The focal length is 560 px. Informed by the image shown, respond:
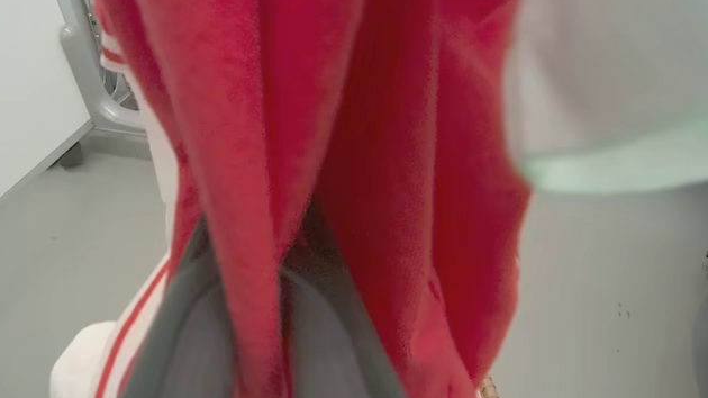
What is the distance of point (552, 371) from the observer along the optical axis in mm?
632

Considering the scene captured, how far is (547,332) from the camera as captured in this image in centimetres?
66.8

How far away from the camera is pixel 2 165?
720 millimetres

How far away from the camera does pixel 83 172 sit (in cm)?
91.7

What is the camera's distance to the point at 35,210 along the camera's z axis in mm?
849

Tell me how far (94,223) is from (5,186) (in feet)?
0.48

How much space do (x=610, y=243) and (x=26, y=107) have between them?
0.82m

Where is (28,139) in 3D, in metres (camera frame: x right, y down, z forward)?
(-0.490, -0.084, 0.757)

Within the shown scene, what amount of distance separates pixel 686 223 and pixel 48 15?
0.93 metres

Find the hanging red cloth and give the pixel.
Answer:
(243, 6)

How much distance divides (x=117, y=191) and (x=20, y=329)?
27.7 cm

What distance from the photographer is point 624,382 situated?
62.2 centimetres

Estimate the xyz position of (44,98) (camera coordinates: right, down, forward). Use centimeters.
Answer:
(-47.6, -15.1, 77.1)

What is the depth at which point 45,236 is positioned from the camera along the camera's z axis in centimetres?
80.2

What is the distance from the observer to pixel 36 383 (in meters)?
0.61
